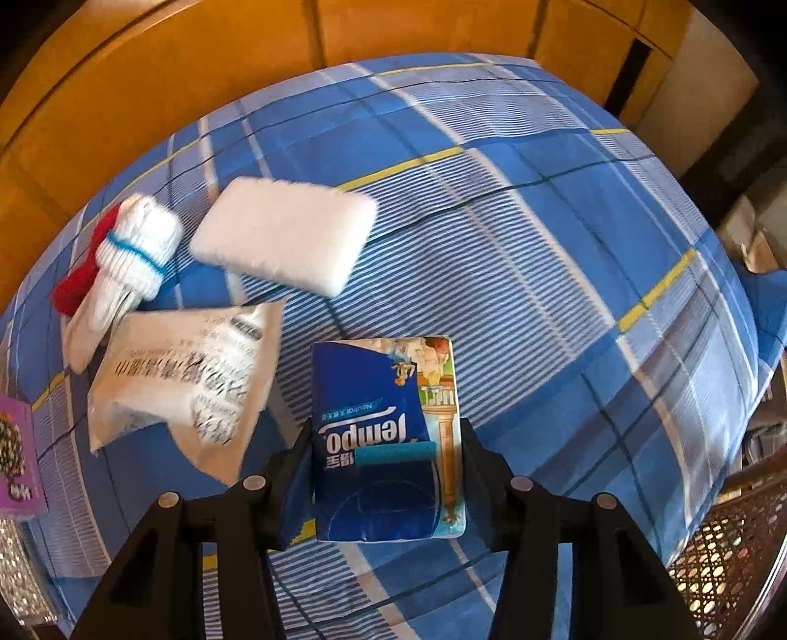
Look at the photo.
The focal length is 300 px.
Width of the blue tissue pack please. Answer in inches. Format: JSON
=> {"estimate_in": 1.9}
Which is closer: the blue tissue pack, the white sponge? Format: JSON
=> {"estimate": "blue tissue pack"}
